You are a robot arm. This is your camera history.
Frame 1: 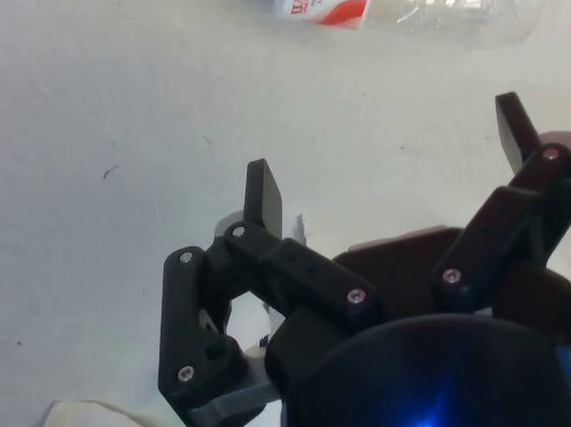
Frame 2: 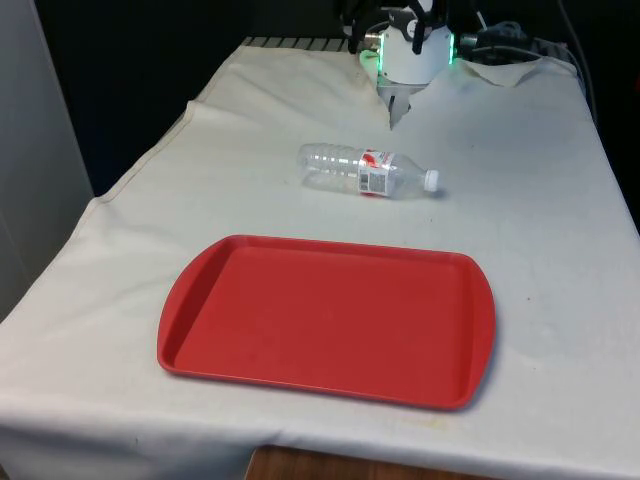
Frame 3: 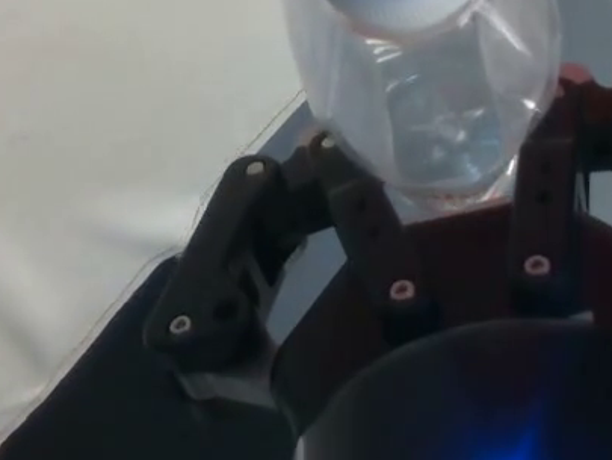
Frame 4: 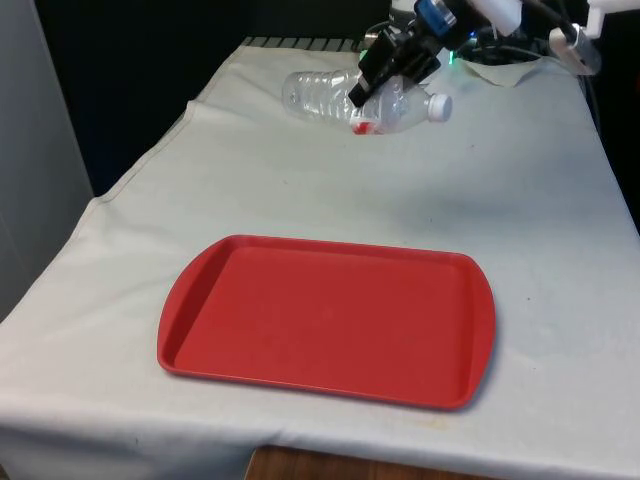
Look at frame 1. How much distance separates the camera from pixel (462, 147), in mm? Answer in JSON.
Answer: {"result_mm": 523}
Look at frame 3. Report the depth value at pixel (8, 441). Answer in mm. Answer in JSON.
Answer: {"result_mm": 1006}
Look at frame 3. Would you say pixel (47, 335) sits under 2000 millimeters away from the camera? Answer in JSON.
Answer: {"result": true}
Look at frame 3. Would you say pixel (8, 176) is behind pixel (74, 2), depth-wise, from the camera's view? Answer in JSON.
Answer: {"result": true}
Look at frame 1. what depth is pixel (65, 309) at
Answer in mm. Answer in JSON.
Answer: {"result_mm": 593}
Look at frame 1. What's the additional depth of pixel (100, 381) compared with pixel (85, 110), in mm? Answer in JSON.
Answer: {"result_mm": 189}
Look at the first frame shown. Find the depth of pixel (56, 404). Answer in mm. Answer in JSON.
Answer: {"result_mm": 674}
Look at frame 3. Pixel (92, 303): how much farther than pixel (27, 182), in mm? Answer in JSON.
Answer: {"result_mm": 246}
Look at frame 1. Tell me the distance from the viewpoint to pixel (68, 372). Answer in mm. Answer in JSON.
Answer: {"result_mm": 649}
